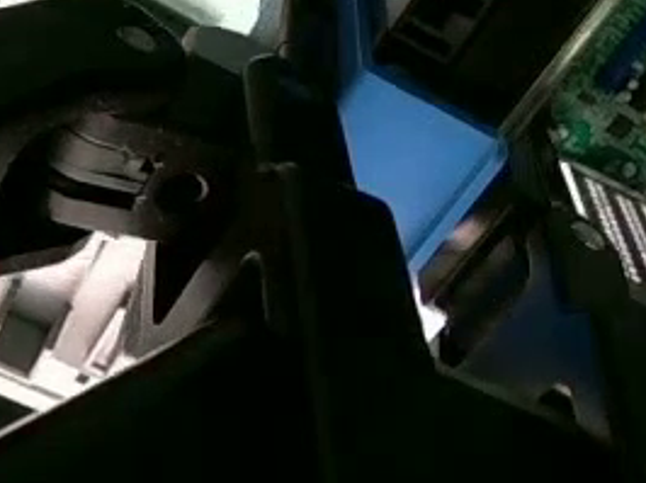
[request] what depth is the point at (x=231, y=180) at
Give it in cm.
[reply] Close to 11.1 cm.
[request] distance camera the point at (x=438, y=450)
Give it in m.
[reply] 0.077 m.
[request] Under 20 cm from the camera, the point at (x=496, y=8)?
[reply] yep
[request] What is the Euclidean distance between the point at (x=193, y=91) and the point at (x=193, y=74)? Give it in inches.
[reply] Roughly 0.1 in in a straight line.
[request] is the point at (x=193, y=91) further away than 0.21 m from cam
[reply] nope
